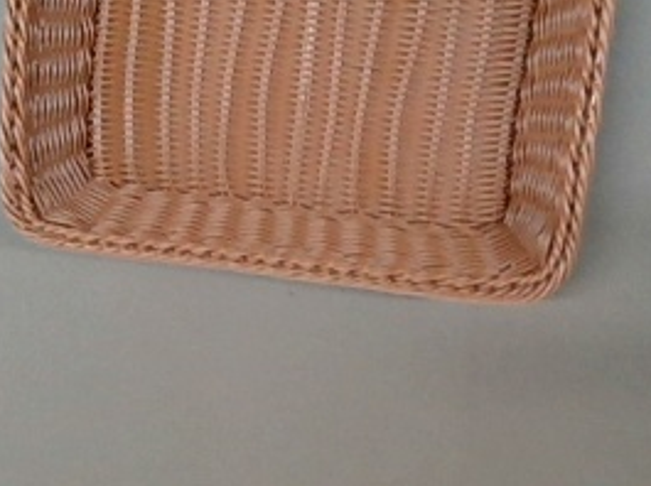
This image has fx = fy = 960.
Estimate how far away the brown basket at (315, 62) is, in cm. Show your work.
Physical size ≈ 34.3 cm
Edges: (9, 25), (599, 96)
Size in the image = sqrt((599 - 9)^2 + (96 - 25)^2) = 594 px
Distance from the camera = focal length * physical size / size in the image = 960 * 34.3 / 594 = 55.4 cm
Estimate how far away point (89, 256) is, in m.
0.633
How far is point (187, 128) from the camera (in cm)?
61.4
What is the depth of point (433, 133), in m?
0.608
